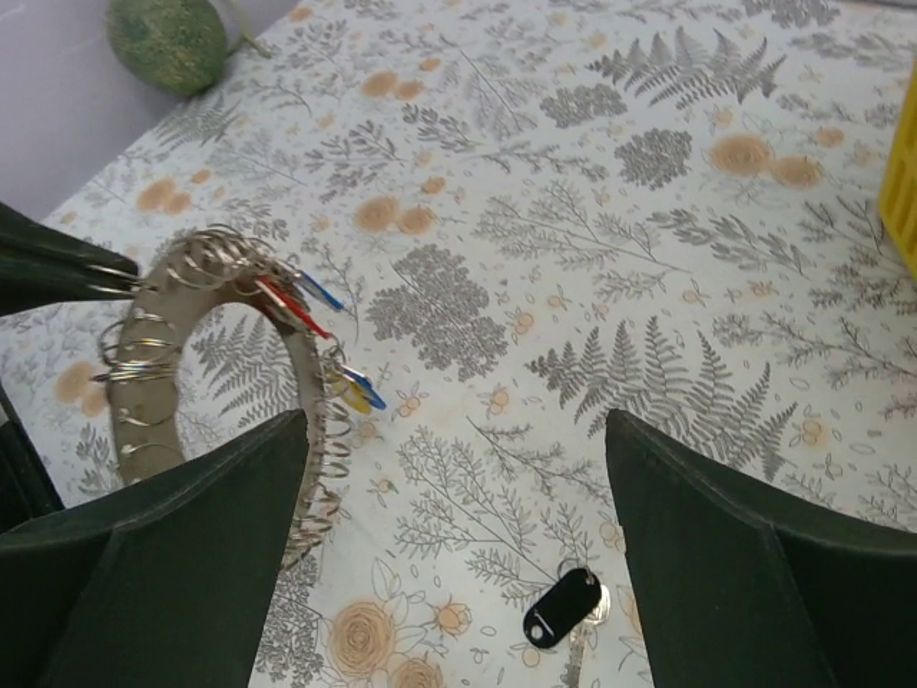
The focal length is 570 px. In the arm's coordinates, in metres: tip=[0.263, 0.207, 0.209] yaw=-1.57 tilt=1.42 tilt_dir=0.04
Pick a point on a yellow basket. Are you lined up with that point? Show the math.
Yellow basket: pixel (890, 208)
Spot straight below the gripper: (557, 562)
Error right in the image: about 0.216 m
Error up in the image: about 0.180 m
Image right, in the arm's axes = (cos(yaw), sin(yaw)) = (cos(-1.57), sin(-1.57)) = (0.001, -1.000)
Image up, in the arm's axes = (-sin(yaw), cos(yaw)) = (1.000, 0.001)
Move = error right * image right + error up * image up = 0.216 * (0.001, -1.000) + 0.180 * (1.000, 0.001) = (0.180, -0.216) m
Goal = tip + move = (0.263, 0.207) + (0.180, -0.216) = (0.443, -0.009) m
Length of the move = sqrt(0.180^2 + (-0.216)^2) = 0.281 m
Lined up (within 0.02 m)? 0.281 >= 0.02, so no
